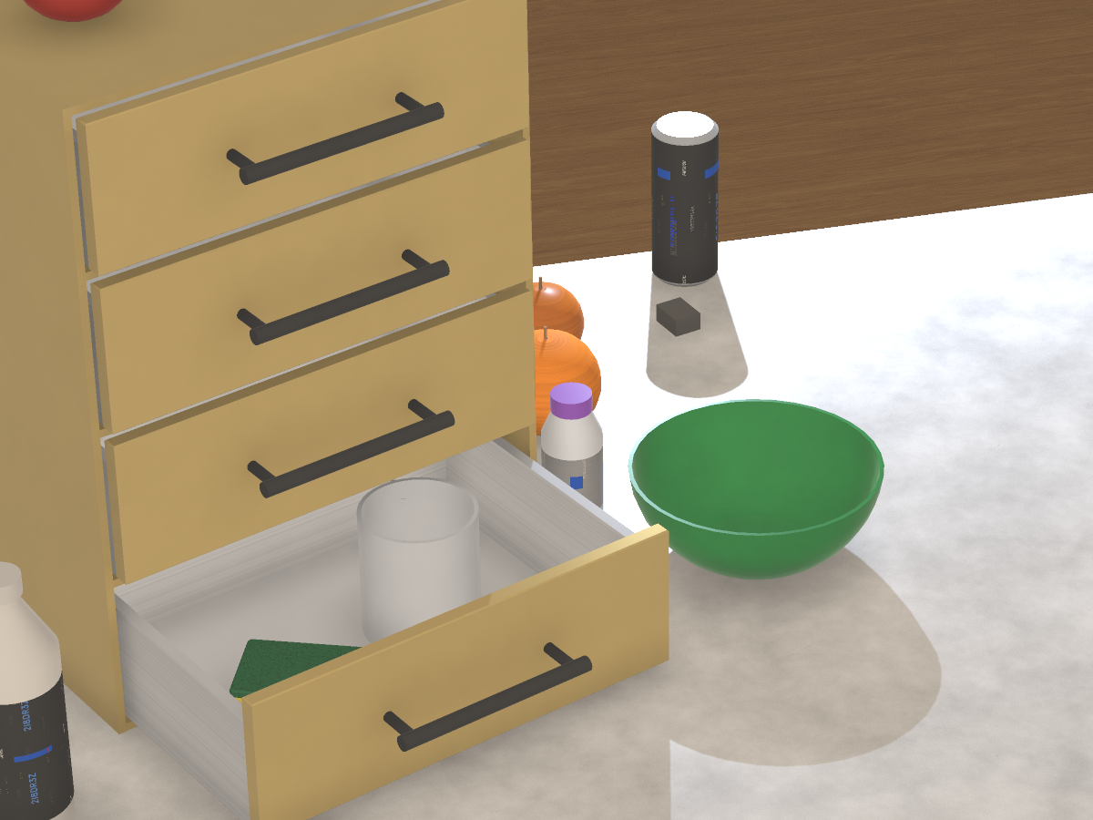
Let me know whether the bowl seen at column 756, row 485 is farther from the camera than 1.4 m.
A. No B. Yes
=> B. Yes
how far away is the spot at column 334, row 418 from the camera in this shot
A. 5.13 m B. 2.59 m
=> B. 2.59 m
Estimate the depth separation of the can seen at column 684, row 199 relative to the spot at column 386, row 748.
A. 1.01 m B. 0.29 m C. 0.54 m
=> C. 0.54 m
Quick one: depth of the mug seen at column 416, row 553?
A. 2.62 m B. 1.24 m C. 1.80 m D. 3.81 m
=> A. 2.62 m
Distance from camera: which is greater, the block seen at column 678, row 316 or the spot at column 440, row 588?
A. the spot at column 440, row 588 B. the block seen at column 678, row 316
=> B. the block seen at column 678, row 316
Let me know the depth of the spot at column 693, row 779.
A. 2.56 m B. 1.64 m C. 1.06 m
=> A. 2.56 m
